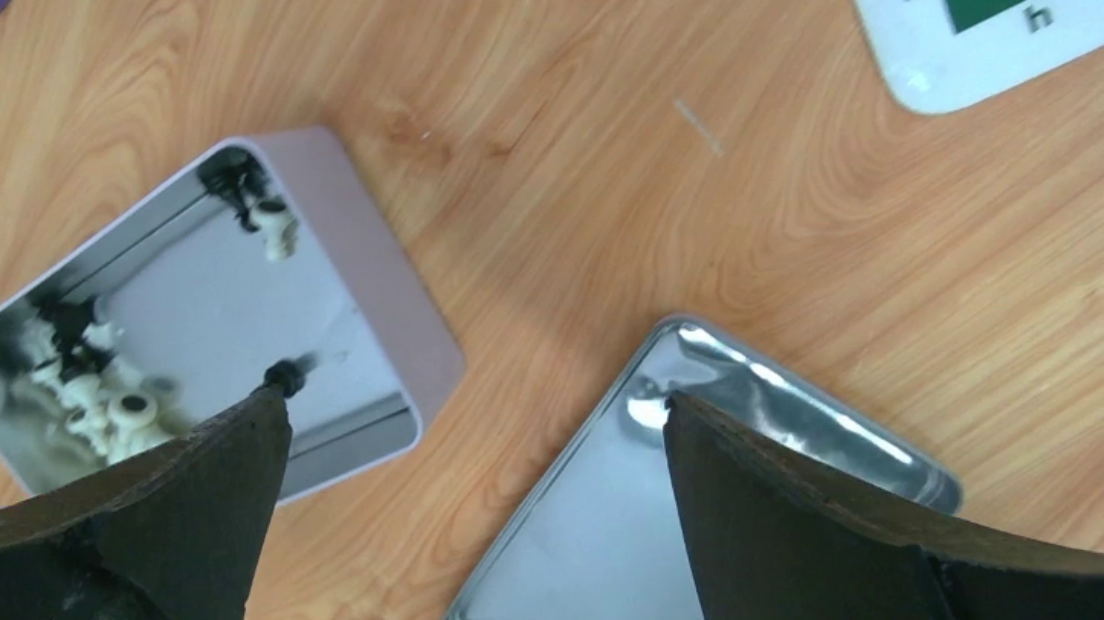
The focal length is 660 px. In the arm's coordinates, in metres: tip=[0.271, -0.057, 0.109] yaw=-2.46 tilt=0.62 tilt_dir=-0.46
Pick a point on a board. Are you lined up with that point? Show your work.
Board: pixel (981, 20)
Where the gripper would land, going straight down: (557, 291)
Gap right in the image ≈ 0.114 m
Gap up in the image ≈ 0.089 m
Image right, in the arm's axes = (cos(yaw), sin(yaw)) = (cos(-2.46), sin(-2.46)) = (-0.777, -0.630)
Image up, in the arm's axes = (-sin(yaw), cos(yaw)) = (0.630, -0.777)
Move = gap right × image right + gap up × image up = 0.114 × (-0.777, -0.630) + 0.089 × (0.630, -0.777) = (-0.033, -0.141) m
Goal = tip + move = (0.271, -0.057) + (-0.033, -0.141) = (0.238, -0.198) m
Length of the move = √((-0.033)² + (-0.141)²) = 0.145 m
Lined up (within 0.02 m)? 0.145 ≥ 0.02, so no
